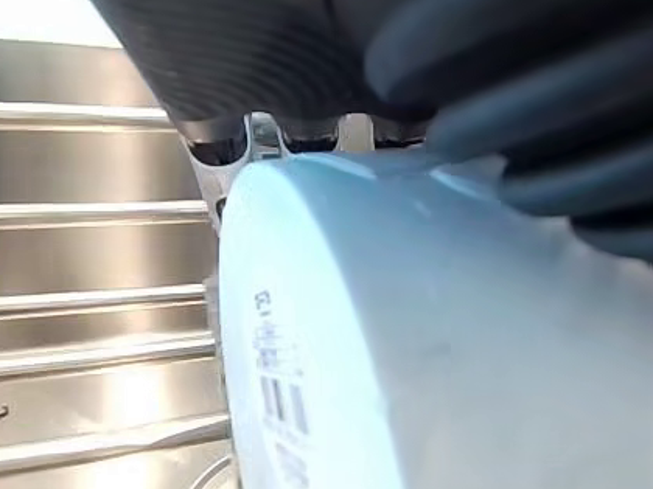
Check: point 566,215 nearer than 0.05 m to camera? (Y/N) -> N
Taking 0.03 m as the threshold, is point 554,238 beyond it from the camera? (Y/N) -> Y
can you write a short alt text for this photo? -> a close-up from a gripper camera of a pale rounded object with printed marks on its flat end, beside a shiny ridged metal surface.
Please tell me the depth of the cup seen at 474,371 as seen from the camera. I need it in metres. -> 0.059 m
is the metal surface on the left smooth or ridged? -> it's ridged, with raised bars running across it.
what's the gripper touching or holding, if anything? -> a pale, rounded object with dark print on its end
